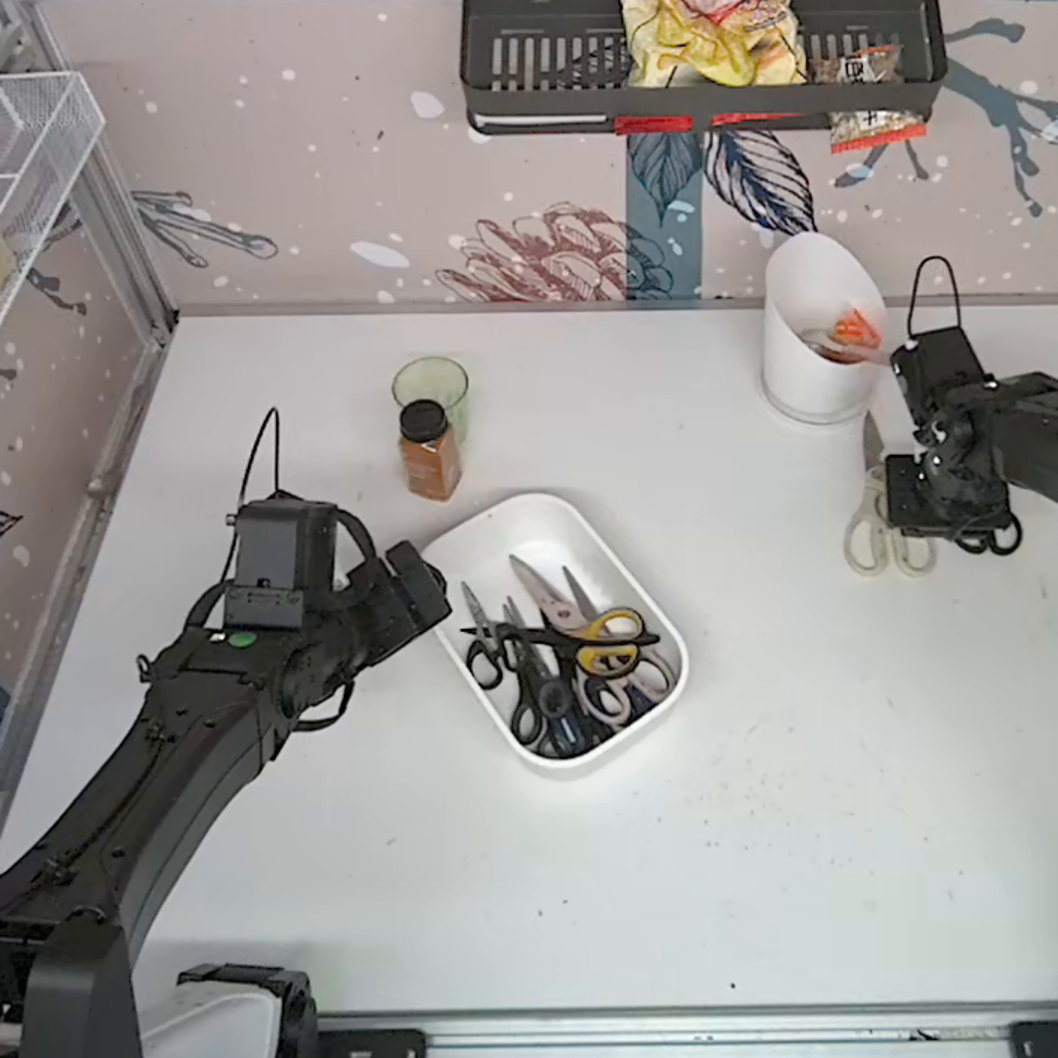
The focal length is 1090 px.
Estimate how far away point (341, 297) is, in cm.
126.9
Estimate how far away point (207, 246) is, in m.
1.216
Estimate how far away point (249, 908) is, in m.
0.869
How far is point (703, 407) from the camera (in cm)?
113.9
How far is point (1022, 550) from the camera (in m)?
1.028
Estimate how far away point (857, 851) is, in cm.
85.9
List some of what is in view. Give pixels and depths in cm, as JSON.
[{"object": "green glass cup", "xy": [425, 378], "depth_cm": 109.7}, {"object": "red sweet pepper spice bottle", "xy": [431, 449], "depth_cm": 101.4}]
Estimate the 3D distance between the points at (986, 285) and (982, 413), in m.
0.573
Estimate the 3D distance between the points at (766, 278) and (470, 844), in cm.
55.8
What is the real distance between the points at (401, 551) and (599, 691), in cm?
22.3
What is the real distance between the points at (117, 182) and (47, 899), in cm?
86.6
